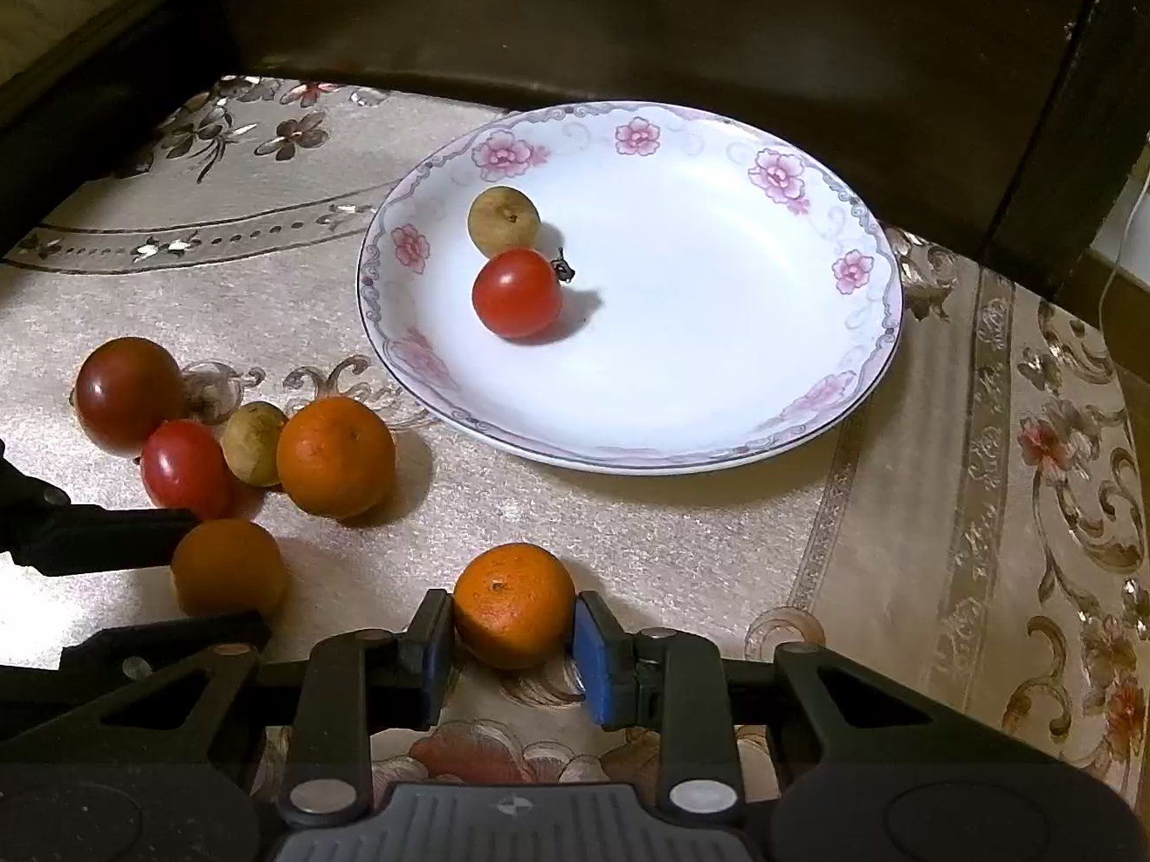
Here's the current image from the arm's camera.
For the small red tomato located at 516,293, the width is 1.1 in.
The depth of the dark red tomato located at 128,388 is 7.1 in.
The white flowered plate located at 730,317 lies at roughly 8.3 in from the camera.
